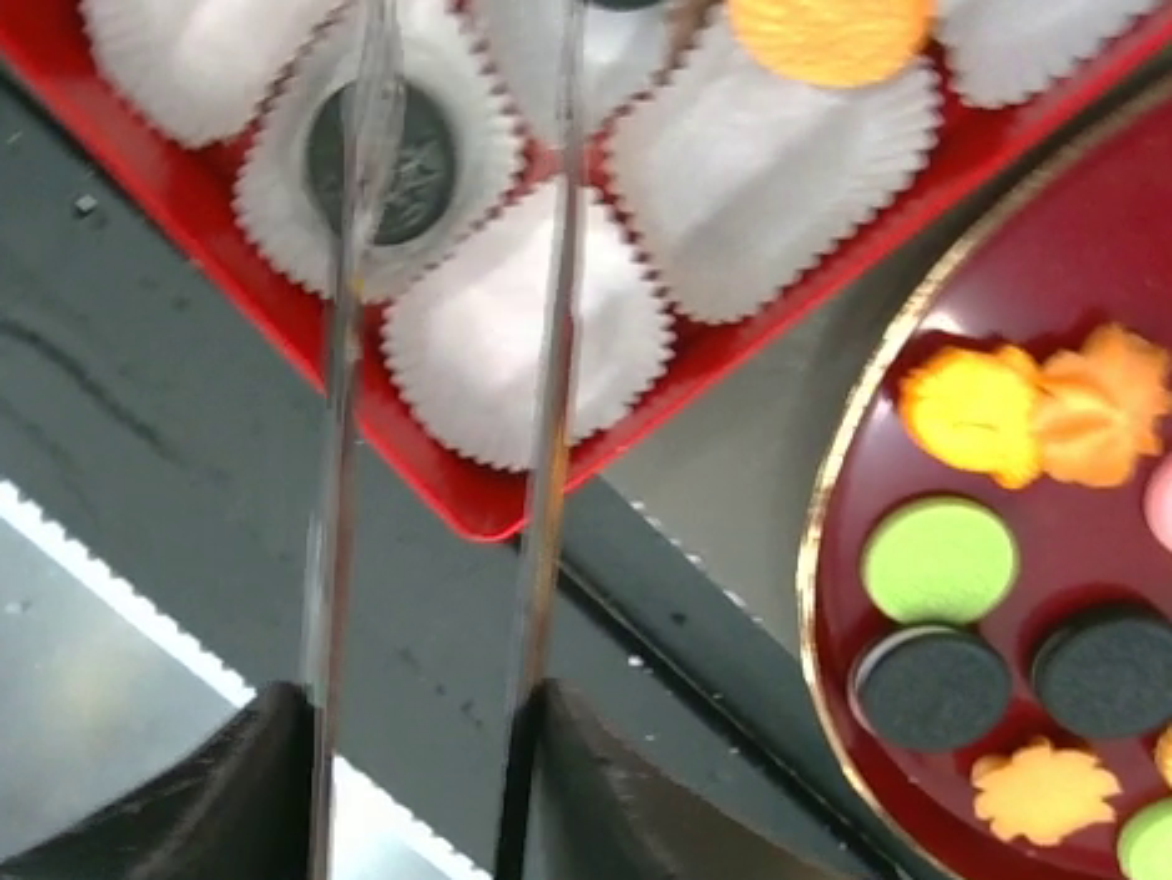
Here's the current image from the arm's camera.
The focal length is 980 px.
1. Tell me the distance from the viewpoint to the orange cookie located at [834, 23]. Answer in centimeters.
23.4
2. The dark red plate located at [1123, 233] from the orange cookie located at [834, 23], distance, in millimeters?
105
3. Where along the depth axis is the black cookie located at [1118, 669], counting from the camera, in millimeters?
306
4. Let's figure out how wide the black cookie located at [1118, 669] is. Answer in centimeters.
4.5
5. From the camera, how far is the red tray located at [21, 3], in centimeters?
24.7
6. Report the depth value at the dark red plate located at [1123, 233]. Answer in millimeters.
265
